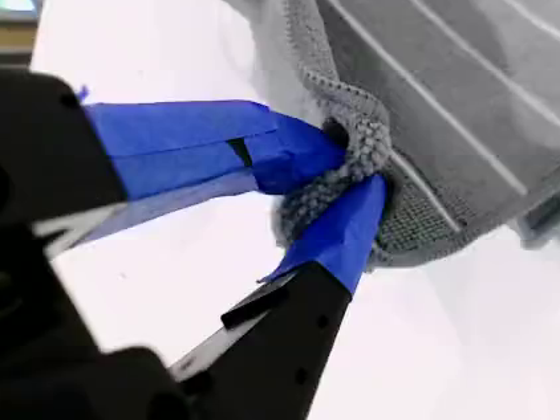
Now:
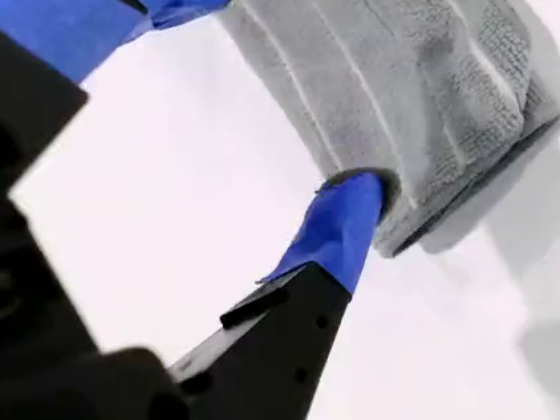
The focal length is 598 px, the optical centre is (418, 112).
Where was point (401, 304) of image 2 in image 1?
[540, 378]
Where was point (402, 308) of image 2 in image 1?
[542, 382]
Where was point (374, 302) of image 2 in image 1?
[513, 374]
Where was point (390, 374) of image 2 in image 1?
out of view
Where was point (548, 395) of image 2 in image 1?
out of view
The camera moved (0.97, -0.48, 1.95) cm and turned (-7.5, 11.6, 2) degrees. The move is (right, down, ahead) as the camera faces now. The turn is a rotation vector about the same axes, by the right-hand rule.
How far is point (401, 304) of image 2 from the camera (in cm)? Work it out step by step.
Match in image 1: (540, 378)
Lens distortion: small
With the camera's turn undone = (540, 378) rotated by (7.5, -11.6, -2) degrees = (422, 282)
Disparity in y = 282 - 304 = -22 px
Pixels from centre = 282 - 112 = 170 px
Depth = (focal length · move down - pixels from centre · move ahead) / disparity = (598 · (-0.48) - 170 · 1.95) / (-22) = (-287.04 - 331.5) / (-22) = -618.54 / (-22) = 28.1 cm
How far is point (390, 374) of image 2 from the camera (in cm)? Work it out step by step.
Match in image 1: out of view, so can't triangulate
Depth ≈ 28.7 cm
